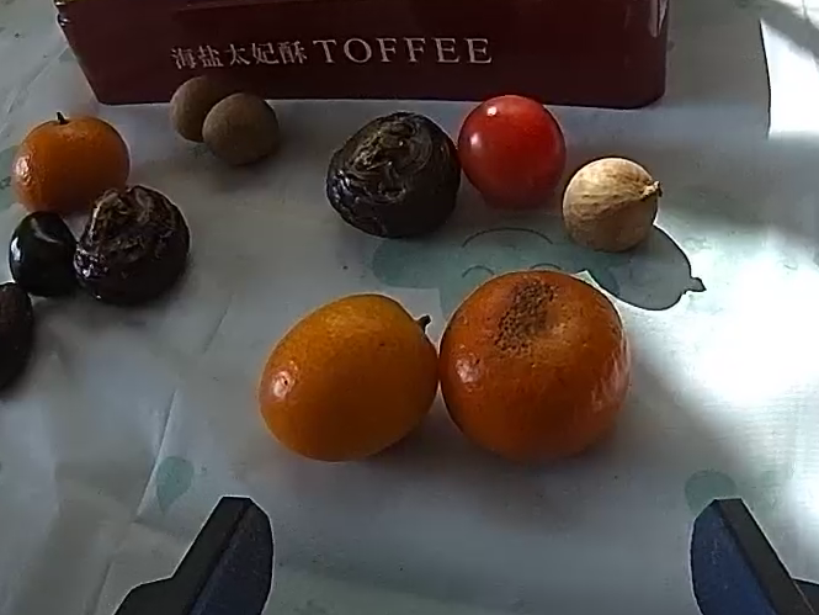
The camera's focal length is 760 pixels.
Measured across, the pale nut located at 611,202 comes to 1.0 inches.
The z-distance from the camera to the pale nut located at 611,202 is 7.4 inches.
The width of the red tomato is 1.2 inches.
